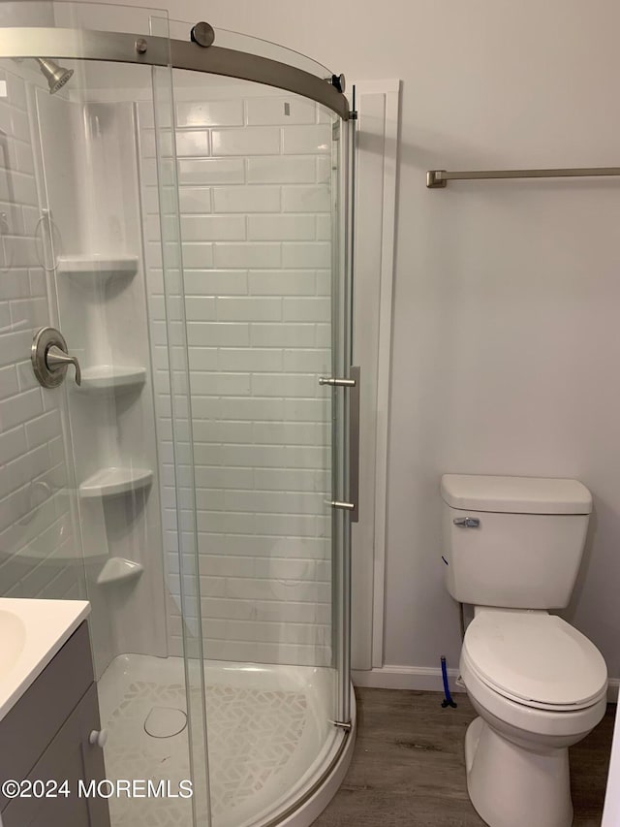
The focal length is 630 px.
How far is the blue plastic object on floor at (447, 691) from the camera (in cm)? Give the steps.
Opposite edges: (444, 656), (446, 708)
Physical span ≈ 17.3 cm
Apparent span = sqrt((446 - 444)^2 + (708 - 656)^2) = 52 px
Depth = focal length * physical span / apparent span = 630 * 17.3 / 52 = 209.6 cm
